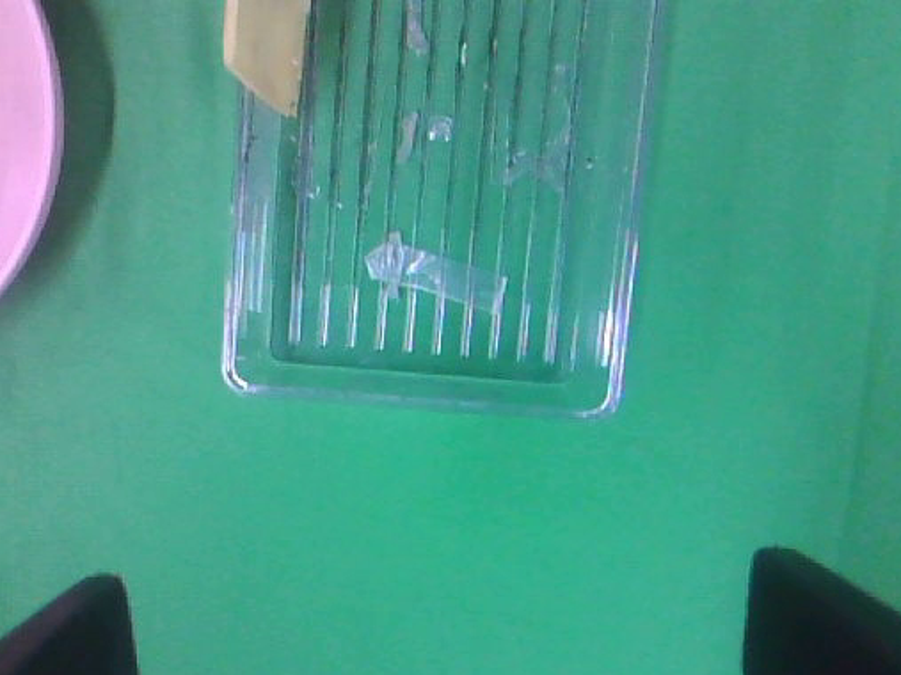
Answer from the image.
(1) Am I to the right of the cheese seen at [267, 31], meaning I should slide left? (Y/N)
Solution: Y
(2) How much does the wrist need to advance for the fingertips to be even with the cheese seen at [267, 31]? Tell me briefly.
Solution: The cheese seen at [267, 31]: 8.5 inches.
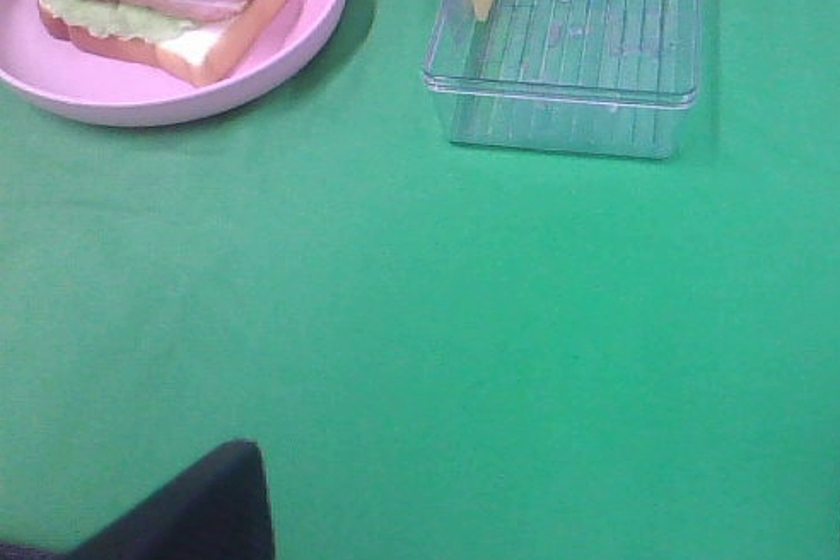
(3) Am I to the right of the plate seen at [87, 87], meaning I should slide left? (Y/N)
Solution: Y
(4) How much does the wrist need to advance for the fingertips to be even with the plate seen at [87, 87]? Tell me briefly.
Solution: The plate seen at [87, 87]: 14.7 inches.
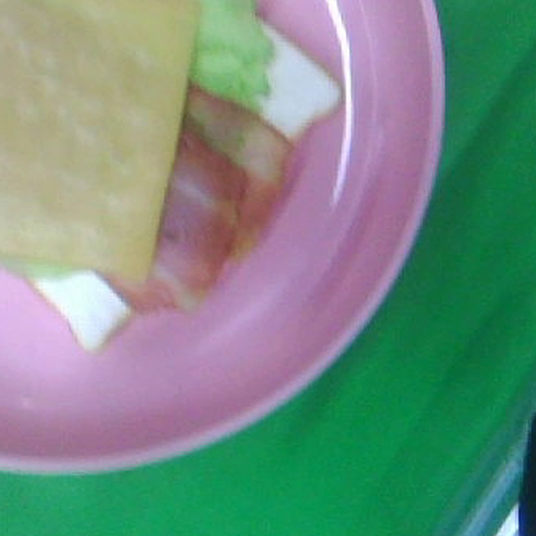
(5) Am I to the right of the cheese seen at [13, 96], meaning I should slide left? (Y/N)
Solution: Y
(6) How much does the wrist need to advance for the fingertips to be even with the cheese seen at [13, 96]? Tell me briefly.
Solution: The cheese seen at [13, 96]: 5.0 inches.
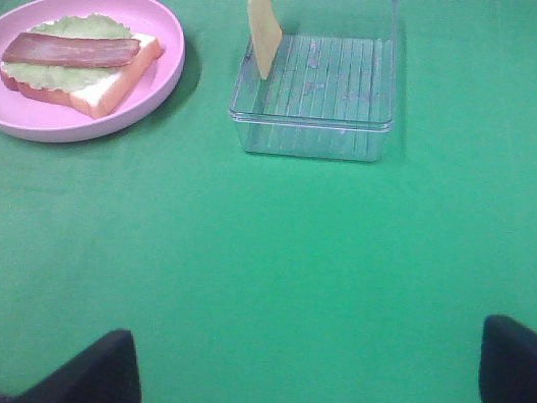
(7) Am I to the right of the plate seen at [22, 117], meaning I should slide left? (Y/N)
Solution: Y
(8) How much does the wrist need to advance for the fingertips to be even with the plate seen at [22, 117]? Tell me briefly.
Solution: The plate seen at [22, 117]: 14.8 inches.
